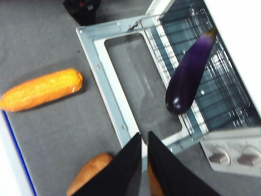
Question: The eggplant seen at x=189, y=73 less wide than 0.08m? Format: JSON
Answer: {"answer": true}

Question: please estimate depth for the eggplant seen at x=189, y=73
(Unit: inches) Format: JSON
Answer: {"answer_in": 15}

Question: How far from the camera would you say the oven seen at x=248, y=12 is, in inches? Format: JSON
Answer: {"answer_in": 13}

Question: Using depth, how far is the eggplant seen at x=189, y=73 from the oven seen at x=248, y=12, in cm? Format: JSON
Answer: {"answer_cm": 13}

